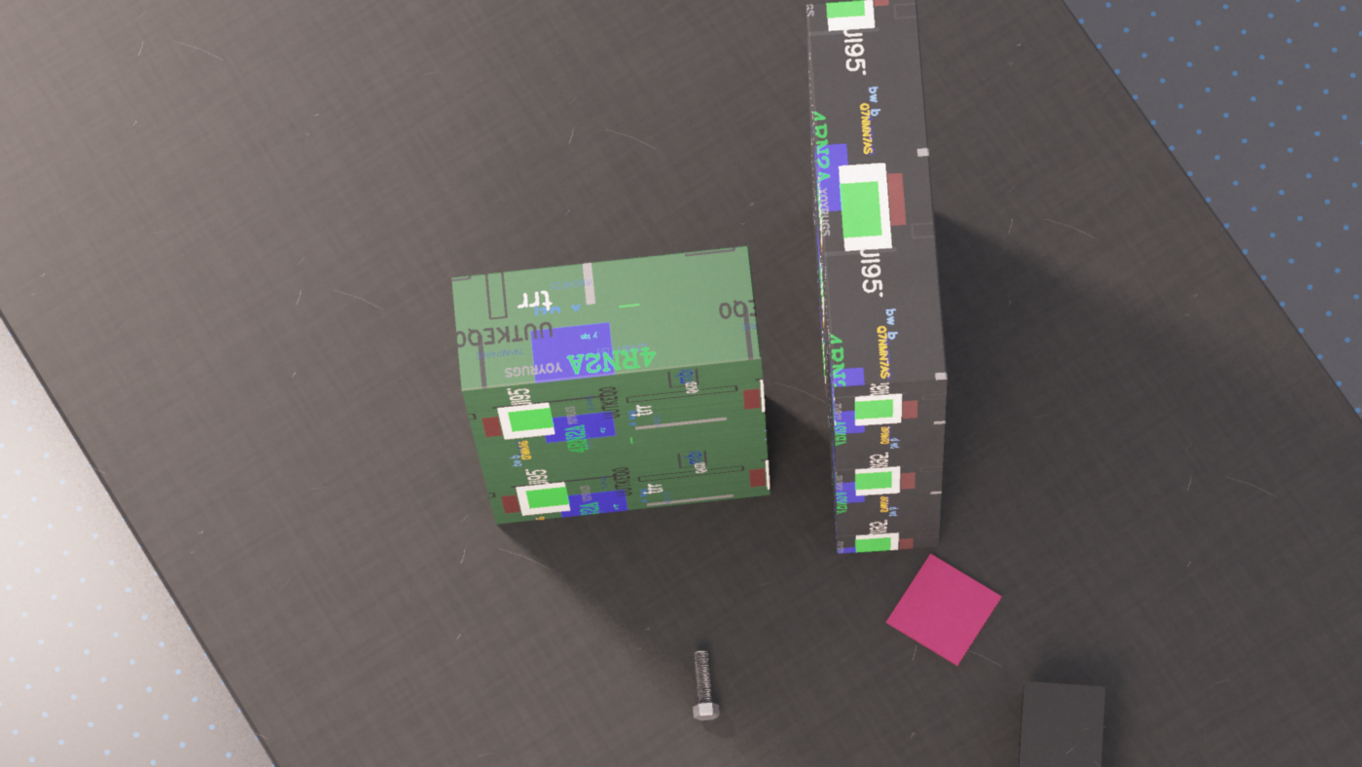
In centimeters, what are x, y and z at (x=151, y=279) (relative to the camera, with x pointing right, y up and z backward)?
(-30.5, 6.0, -271.1)

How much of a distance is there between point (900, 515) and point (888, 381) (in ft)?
0.750

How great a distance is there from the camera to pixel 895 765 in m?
2.603

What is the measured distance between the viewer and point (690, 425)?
252.4 centimetres

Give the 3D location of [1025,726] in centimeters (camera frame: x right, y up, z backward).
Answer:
(18.9, -18.7, -257.8)

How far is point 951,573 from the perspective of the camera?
2.635m

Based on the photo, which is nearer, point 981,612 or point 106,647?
point 981,612

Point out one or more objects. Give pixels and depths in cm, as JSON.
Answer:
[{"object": "box", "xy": [877, 273], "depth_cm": 238.4}]

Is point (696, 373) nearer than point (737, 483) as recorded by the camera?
Yes

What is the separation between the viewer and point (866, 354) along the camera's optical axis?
2.370m

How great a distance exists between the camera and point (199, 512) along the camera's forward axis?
266.5 cm

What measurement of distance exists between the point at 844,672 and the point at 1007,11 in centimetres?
40.9

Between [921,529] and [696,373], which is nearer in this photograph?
[696,373]

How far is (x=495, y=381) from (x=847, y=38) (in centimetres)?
25.3

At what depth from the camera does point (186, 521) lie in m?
2.664

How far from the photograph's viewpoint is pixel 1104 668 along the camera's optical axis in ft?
8.585

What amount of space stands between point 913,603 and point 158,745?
847 mm

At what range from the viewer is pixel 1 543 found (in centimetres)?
335.6
